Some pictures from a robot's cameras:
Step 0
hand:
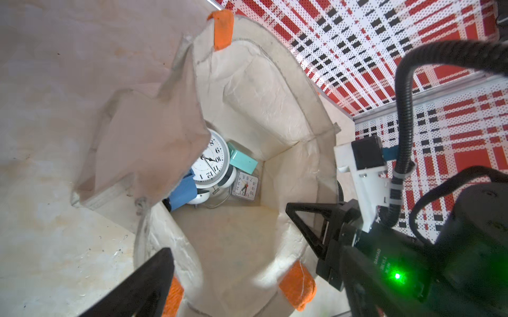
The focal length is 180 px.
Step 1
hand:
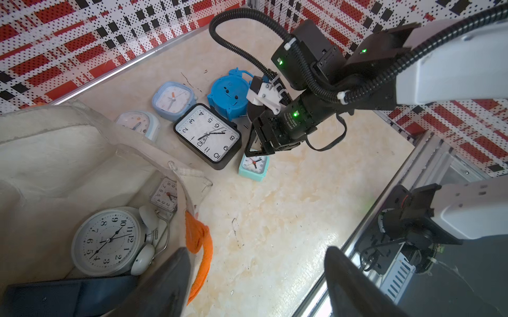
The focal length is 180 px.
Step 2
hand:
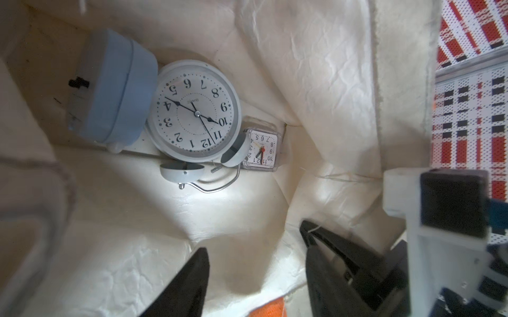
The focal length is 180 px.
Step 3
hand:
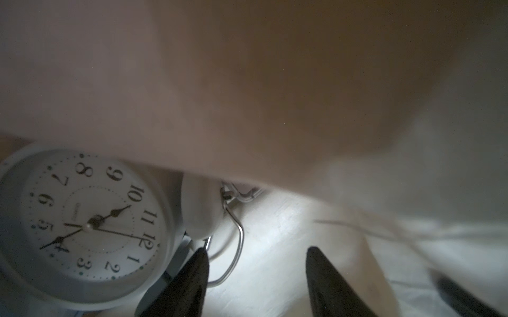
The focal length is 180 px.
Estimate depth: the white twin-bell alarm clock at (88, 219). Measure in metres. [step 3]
It's 0.114 m away.

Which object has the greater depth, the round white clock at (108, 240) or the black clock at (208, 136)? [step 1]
The more distant is the black clock.

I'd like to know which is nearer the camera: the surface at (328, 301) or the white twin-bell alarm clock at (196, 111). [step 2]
It's the surface at (328, 301).

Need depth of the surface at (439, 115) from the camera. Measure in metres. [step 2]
I'd estimate 0.628 m.

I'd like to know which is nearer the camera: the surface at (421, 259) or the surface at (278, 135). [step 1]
The surface at (278, 135) is nearer.

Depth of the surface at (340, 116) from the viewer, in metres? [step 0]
Depth: 0.783 m.

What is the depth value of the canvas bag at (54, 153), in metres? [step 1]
Estimated at 0.243 m.

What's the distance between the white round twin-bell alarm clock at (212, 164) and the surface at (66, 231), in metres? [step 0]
That's roughly 0.215 m.

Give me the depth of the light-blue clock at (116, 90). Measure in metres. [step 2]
About 0.143 m.

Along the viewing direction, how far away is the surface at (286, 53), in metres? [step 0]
Close to 0.238 m.

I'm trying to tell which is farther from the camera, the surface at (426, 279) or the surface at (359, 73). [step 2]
The surface at (359, 73) is farther.

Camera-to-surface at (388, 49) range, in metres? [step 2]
About 0.115 m from the camera.

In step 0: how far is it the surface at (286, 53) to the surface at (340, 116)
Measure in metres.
About 0.639 m, straight-line.

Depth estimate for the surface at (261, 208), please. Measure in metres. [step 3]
I'd estimate 0.158 m.

